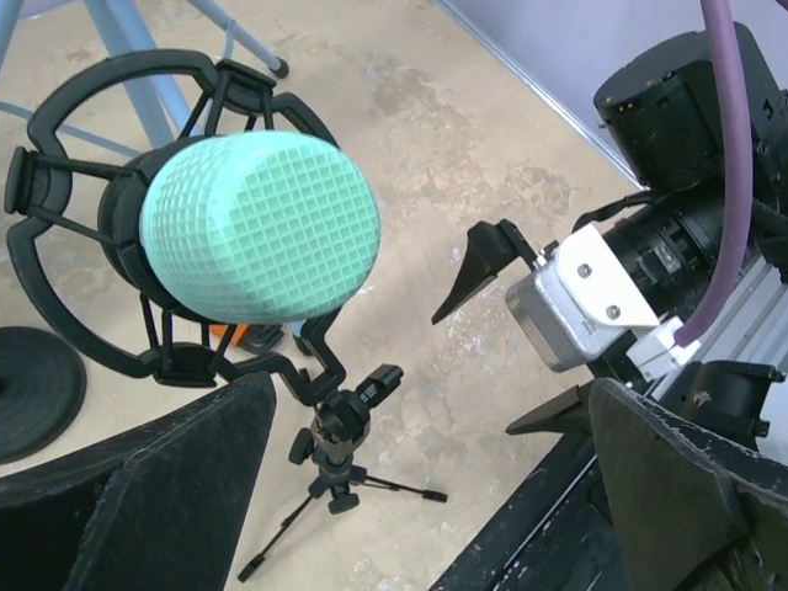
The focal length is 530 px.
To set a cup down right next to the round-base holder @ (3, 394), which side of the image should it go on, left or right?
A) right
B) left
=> B
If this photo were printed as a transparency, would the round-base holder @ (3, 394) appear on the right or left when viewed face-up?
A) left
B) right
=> A
